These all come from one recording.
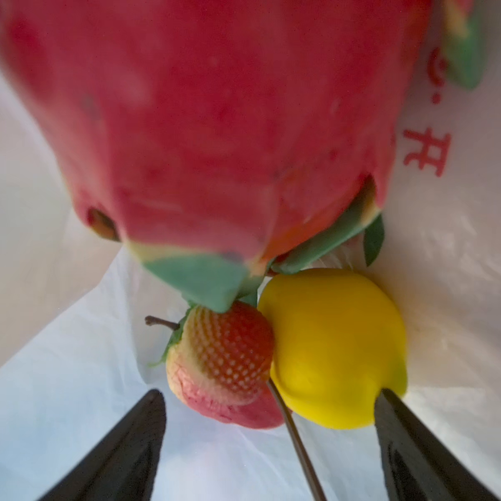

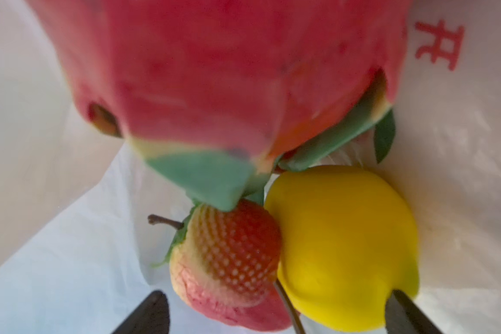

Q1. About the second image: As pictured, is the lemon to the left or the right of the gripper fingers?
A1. right

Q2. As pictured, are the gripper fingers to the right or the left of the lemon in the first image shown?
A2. left

